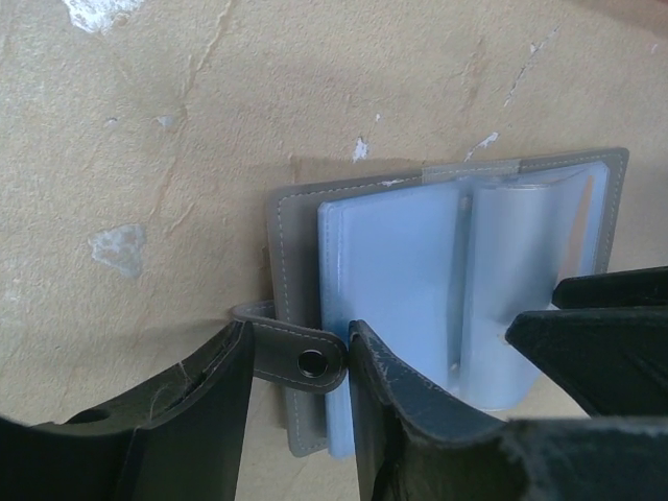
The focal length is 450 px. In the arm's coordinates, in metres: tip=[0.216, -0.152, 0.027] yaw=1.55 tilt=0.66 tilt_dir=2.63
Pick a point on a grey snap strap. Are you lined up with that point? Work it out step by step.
Grey snap strap: at (296, 359)
Going straight down, the gripper lands at: (299, 330)
Error right in the picture ~ -0.003 m
Error up in the picture ~ -0.007 m
Picture right, in the arm's axes = (cos(yaw), sin(yaw)) = (cos(1.55), sin(1.55)) = (0.021, 1.000)
Picture up, in the arm's axes = (-sin(yaw), cos(yaw)) = (-1.000, 0.021)
Move = error right * picture right + error up * picture up = -0.003 * (0.021, 1.000) + (-0.007) * (-1.000, 0.021) = (0.007, -0.003) m
Goal = tip + move = (0.216, -0.152) + (0.007, -0.003) = (0.223, -0.155) m
Distance to move = sqrt(0.007**2 + (-0.003)**2) = 0.008 m
Lined up (within 0.02 m)? 0.008 < 0.02, so yes
